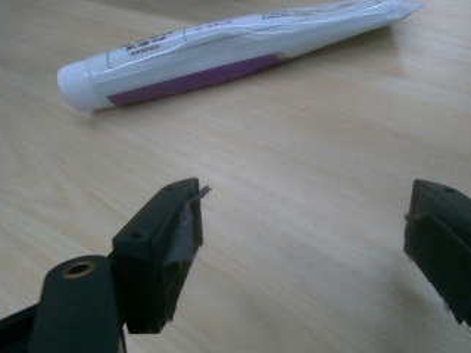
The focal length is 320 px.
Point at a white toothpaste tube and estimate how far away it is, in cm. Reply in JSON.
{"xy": [187, 59], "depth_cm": 17.2}
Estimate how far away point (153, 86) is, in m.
0.179
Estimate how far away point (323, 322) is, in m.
0.116
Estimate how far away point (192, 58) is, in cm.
17.2
